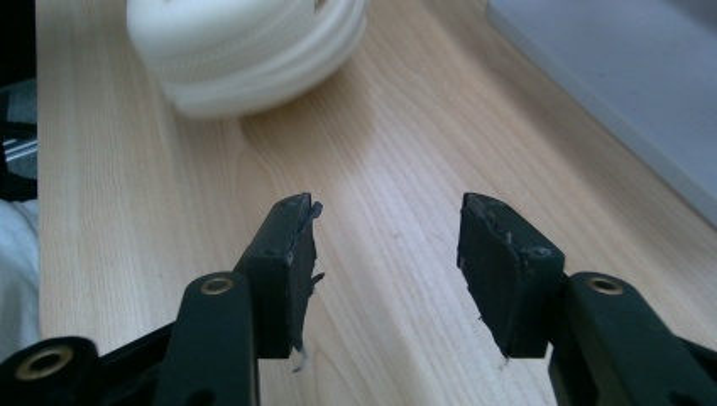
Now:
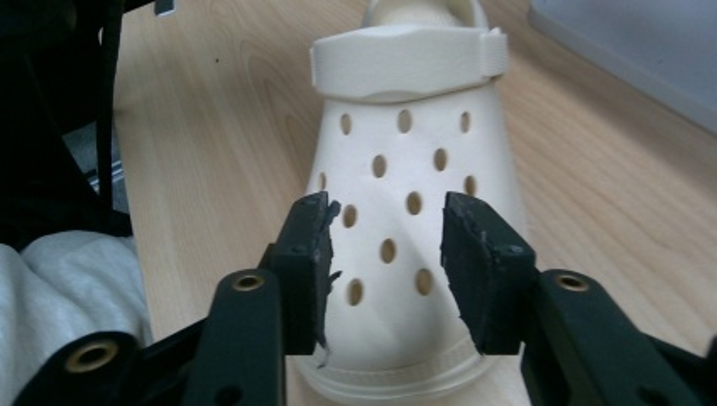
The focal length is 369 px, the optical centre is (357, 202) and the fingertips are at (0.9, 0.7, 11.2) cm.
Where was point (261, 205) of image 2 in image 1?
[174, 185]
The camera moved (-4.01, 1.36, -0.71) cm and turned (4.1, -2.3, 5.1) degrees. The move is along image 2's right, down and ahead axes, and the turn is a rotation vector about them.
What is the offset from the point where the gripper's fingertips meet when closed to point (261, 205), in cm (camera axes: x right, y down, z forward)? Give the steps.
In image 1: (174, 185)
Lens distortion: small
Without the rotation = (174, 185) rotated by (-4.1, 2.3, -5.1) degrees = (192, 227)
Disparity in x = 192 - 261 = -69 px
Pixels from centre = 192 - 357 = -165 px
Depth = (focal length * move right - pixels from centre * move ahead) / disparity = (369 * (-4.01) - (-165) * (-0.71)) / (-69) = (-1479.69 - 117.15) / (-69) = -1596.84 / (-69) = 23.1 cm
Right of the camera = (x - centre x) * depth / focal length = (261 - 357) * 23.1 / 369 = -6.0 cm
Down from the camera = (y - centre y) * depth / focal length = (205 - 202) * 23.1 / 369 = 0.2 cm
Offset = (right, down, depth) - fingertips = (-6.0, 0.2, 23.1) - (0.9, 0.7, 11.2) = (-6.9, -0.5, 11.9) cm
Is that point where the fingertips would close? no
